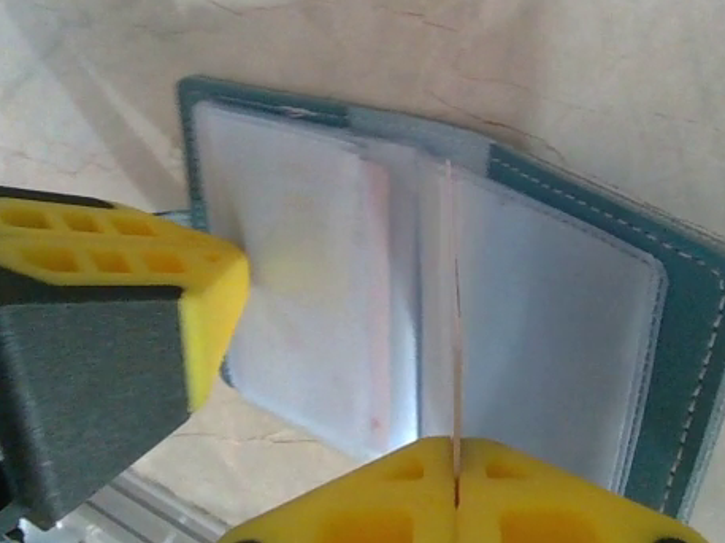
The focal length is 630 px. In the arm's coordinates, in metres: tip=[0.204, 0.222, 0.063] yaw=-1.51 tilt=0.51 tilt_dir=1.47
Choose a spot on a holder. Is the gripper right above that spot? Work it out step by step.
Holder: pixel (705, 331)
Where the gripper would land: (565, 326)
Gap right in the image ≈ 0.027 m
Gap up in the image ≈ 0.005 m
Image right, in the arm's axes = (cos(yaw), sin(yaw)) = (cos(-1.51), sin(-1.51)) = (0.061, -0.998)
Image up, in the arm's axes = (-sin(yaw), cos(yaw)) = (0.998, 0.061)
Move = gap right × image right + gap up × image up = 0.027 × (0.061, -0.998) + 0.005 × (0.998, 0.061) = (0.007, -0.027) m
New position = tip + move = (0.204, 0.222) + (0.007, -0.027) = (0.211, 0.195) m
Distance to move = √(0.007² + (-0.027)²) = 0.028 m
Lined up (within 0.02 m)? 0.028 ≥ 0.02, so no
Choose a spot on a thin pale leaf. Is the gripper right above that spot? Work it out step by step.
Thin pale leaf: pixel (456, 318)
Where the gripper would land: (565, 326)
Gap right in the image ≈ -0.026 m
Gap up in the image ≈ -0.004 m
Image right, in the arm's axes = (cos(yaw), sin(yaw)) = (cos(-1.51), sin(-1.51)) = (0.061, -0.998)
Image up, in the arm's axes = (-sin(yaw), cos(yaw)) = (0.998, 0.061)
Move = gap right × image right + gap up × image up = -0.026 × (0.061, -0.998) + (-0.004) × (0.998, 0.061) = (-0.006, 0.026) m
New position = tip + move = (0.204, 0.222) + (-0.006, 0.026) = (0.198, 0.248) m
Distance to move = √((-0.006)² + 0.026²) = 0.027 m
Lined up (within 0.02 m)? 0.027 ≥ 0.02, so no
